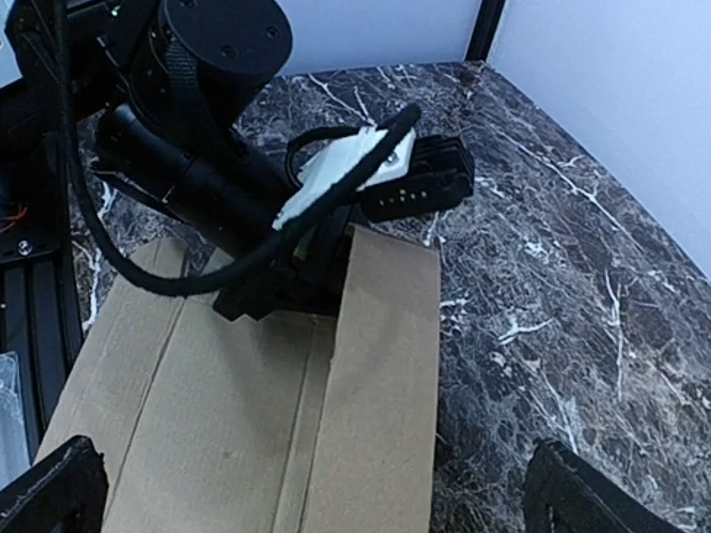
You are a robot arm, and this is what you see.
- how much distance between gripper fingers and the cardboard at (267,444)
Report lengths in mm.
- 187 mm
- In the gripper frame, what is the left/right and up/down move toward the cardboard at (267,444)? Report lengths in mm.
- left 27 mm, down 140 mm
